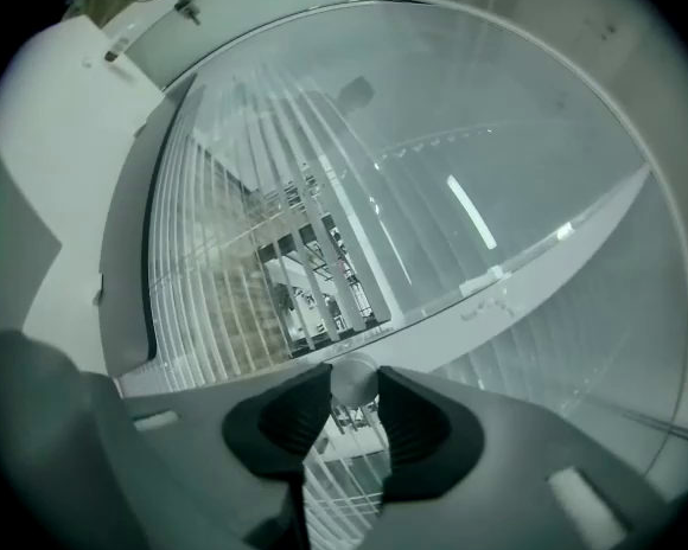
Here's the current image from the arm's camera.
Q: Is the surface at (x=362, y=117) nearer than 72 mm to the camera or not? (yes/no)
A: no
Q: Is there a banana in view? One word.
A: No
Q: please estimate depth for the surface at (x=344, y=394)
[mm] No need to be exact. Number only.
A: 98
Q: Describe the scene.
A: A wide, fisheye view looks past two dark gripper fingertips closed around a small round knob. Behind them is a large, shiny surface with ridged stripes and reflections, including a bright window-like patch. Pale surfaces surround it, and the corners of the image are dark.
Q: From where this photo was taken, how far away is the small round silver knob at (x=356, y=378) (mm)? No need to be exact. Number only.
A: 99
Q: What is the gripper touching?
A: A small round knob.
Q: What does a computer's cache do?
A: It keeps frequently used data close at hand so it can be accessed faster.
